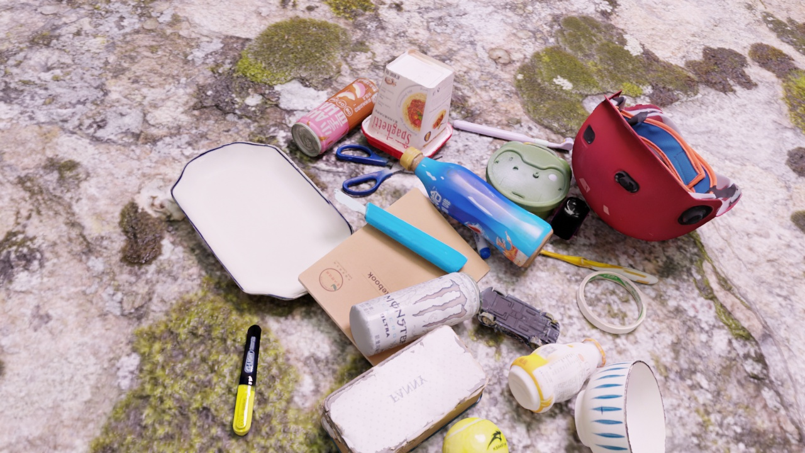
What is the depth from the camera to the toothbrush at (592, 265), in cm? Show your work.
Edge pixels: (541, 250), (657, 281)
True size parallel to the image plane: about 15.9 cm
Apparent size = sqrt((657 - 541)^2 + (281 - 250)^2) = 120 px
Focal length: about 580 px
Distance = focal length * true size / apparent size = 580 * 15.9 / 120 = 76.8 cm
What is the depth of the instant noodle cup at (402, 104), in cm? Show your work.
Edge pixels: (399, 55), (399, 158)
True size parallel to the image plane: about 14.7 cm
Apparent size = 158 - 55 = 103 px
Distance = focal length * true size / apparent size = 580 * 14.7 / 103 = 82.8 cm
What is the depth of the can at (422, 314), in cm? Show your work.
Edge pixels: (351, 333), (479, 290)
True size parallel to the image plane: about 15.3 cm
Apparent size = sqrt((479 - 351)^2 + (333 - 290)^2) = 135 px
Distance = focal length * true size / apparent size = 580 * 15.3 / 135 = 65.7 cm
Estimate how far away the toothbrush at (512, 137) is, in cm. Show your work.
Edge pixels: (452, 125), (573, 145)
True size parallel to the image plane: about 19.1 cm
Apparent size = sqrt((573 - 452)^2 + (145 - 125)^2) = 123 px
Distance = focal length * true size / apparent size = 580 * 19.1 / 123 = 90.1 cm
